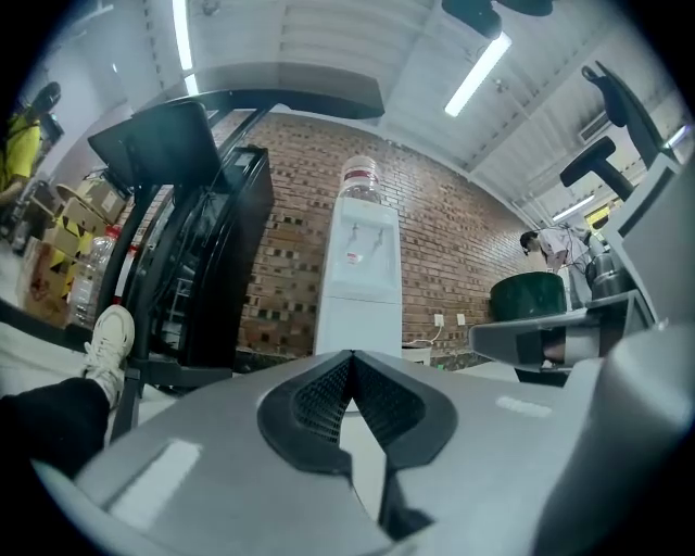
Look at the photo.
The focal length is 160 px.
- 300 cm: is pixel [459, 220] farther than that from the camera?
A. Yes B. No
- B
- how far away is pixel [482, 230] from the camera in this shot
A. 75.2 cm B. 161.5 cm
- B
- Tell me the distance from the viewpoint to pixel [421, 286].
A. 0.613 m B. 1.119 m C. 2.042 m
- B
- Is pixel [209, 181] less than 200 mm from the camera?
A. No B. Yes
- A
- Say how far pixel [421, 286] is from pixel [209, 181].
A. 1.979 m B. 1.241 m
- B
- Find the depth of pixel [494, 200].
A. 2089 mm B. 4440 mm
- A
